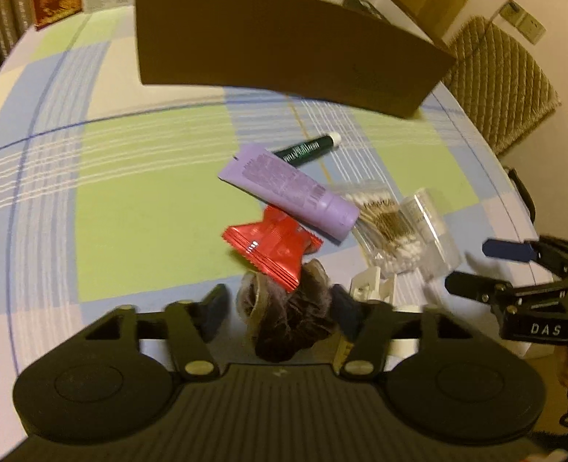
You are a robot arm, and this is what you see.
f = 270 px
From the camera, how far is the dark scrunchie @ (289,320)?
137 millimetres
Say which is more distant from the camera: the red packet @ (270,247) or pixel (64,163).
Pixel (64,163)
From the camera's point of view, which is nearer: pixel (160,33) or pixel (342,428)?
Pixel (342,428)
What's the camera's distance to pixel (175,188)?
199 millimetres
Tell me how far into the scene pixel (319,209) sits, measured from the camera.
197 millimetres
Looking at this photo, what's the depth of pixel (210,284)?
176 millimetres
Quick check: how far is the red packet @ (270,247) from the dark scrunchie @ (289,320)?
42 millimetres
